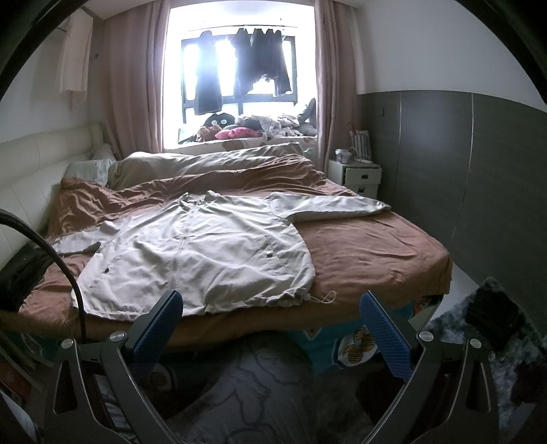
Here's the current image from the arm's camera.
Find the depth of the point at (290, 322). Measure in mm. Answer in JSON.
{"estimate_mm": 372}
Which is nearer to us in this shot, the point at (110, 249) or the point at (364, 157)? Answer in JSON.
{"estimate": "point at (110, 249)"}
If I'm looking through this camera, how far away is the point at (363, 355) in mm? Answer in JSON.
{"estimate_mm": 442}
